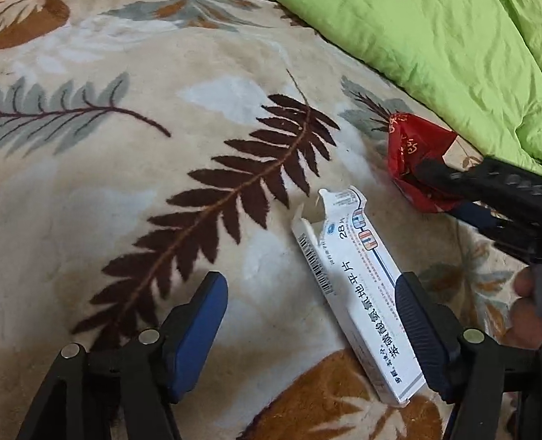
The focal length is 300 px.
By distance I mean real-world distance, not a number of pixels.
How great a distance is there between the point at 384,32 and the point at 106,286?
0.393 metres

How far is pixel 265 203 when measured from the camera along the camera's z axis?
0.160 m

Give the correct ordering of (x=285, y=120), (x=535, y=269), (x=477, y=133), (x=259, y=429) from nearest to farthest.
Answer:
(x=259, y=429) → (x=535, y=269) → (x=285, y=120) → (x=477, y=133)

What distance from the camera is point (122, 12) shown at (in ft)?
0.595

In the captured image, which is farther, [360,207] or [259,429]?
[360,207]

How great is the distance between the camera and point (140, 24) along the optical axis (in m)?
0.184

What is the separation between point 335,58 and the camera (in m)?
0.304

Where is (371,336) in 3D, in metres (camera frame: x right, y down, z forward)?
(0.048, 0.059, 0.132)

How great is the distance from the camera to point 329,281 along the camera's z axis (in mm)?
143

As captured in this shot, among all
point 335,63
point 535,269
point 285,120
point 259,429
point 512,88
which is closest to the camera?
point 259,429

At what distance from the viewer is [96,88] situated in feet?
0.446

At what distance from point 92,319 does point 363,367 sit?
0.126 meters

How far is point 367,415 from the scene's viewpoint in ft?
0.389

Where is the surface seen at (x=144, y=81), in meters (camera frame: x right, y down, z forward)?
(-0.074, -0.076, 0.143)

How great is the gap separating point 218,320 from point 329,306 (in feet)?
0.218

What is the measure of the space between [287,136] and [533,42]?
0.667 m

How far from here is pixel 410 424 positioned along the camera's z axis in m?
0.122

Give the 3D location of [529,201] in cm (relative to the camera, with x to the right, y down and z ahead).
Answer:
(13.1, -0.7, 10.7)

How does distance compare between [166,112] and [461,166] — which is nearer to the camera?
[166,112]

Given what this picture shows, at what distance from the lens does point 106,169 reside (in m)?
0.120

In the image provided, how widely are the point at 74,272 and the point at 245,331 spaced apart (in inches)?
2.98

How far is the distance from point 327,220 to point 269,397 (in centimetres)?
8.9

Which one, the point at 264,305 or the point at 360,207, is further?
the point at 360,207
